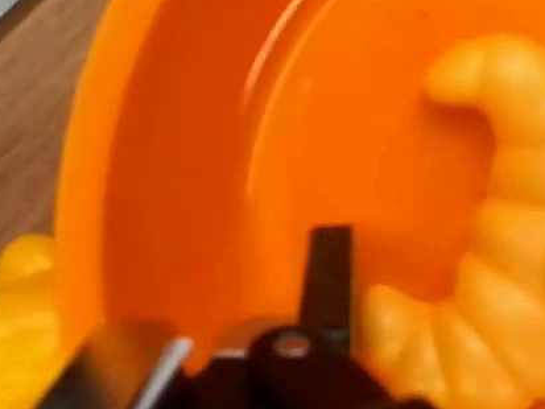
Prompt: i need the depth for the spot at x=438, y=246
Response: Roughly 165 mm from the viewpoint.

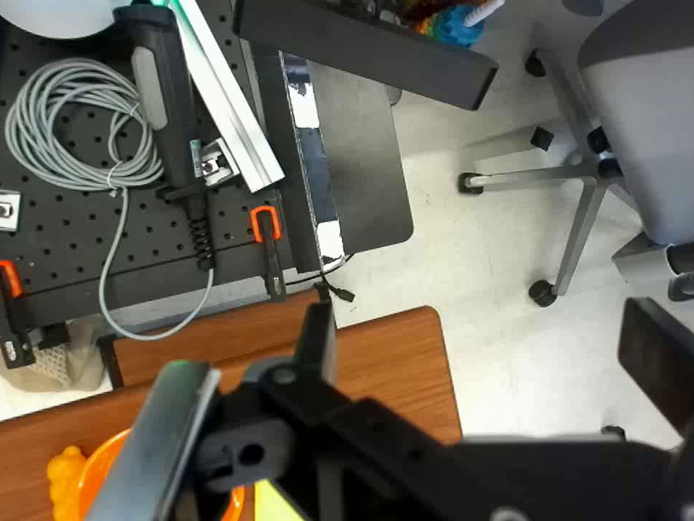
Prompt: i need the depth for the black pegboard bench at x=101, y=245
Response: Roughly 576 mm from the viewpoint.

